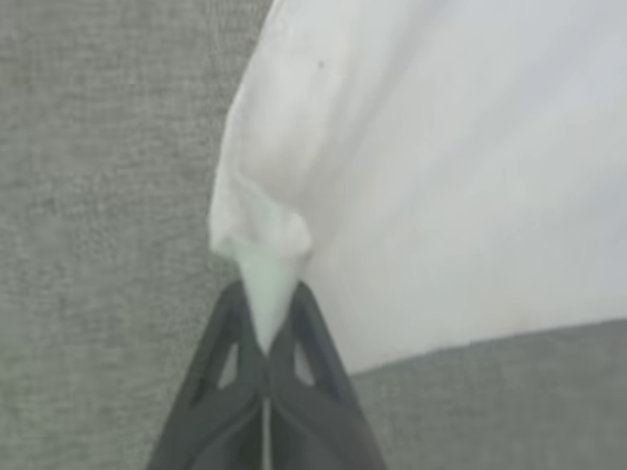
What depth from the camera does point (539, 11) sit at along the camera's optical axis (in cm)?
15.6

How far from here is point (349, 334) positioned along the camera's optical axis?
143 millimetres

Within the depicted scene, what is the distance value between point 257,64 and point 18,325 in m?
0.076

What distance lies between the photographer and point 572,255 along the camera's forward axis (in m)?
0.151

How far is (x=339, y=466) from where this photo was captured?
0.224 feet

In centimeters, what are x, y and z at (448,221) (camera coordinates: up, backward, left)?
(0.3, -14.8, -2.9)

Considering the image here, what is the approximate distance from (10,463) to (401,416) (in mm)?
84

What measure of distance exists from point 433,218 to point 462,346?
0.096ft

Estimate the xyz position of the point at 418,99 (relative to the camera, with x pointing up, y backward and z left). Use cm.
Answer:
(3.0, -14.9, -2.3)

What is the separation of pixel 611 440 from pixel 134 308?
111mm

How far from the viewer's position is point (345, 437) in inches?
2.82

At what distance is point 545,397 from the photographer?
152 millimetres

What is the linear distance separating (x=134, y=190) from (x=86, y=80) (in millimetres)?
29

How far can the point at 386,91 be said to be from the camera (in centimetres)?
14.7

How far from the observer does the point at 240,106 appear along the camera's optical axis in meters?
0.139

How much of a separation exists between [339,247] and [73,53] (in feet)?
0.251

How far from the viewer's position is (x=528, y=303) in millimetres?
151

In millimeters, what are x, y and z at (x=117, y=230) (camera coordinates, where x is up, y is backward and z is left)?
(1, -148, 43)
